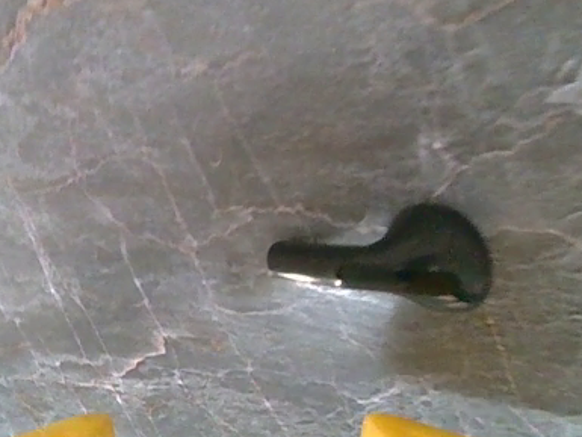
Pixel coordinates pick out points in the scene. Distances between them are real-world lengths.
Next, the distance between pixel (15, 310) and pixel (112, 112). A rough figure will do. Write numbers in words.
Fifty-eight millimetres.
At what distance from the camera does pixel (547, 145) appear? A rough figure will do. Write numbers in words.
Seventy-nine millimetres.
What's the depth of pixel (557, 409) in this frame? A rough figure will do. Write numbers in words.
Ninety-six millimetres.
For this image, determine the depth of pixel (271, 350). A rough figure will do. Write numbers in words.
One hundred eight millimetres.
